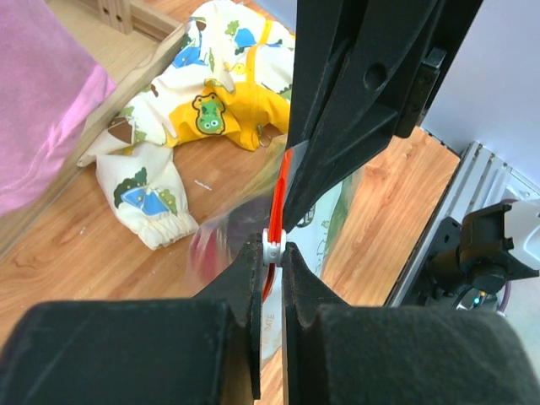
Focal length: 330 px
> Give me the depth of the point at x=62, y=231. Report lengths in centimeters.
Close to 38.3 cm.
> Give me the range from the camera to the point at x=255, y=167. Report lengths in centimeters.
I'd say 48.8 cm.
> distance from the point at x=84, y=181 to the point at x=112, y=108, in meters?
About 0.100 m apart.
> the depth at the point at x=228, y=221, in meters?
0.214 m.
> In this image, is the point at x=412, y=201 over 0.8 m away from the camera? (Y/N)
N
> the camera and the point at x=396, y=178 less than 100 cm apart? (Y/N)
Y
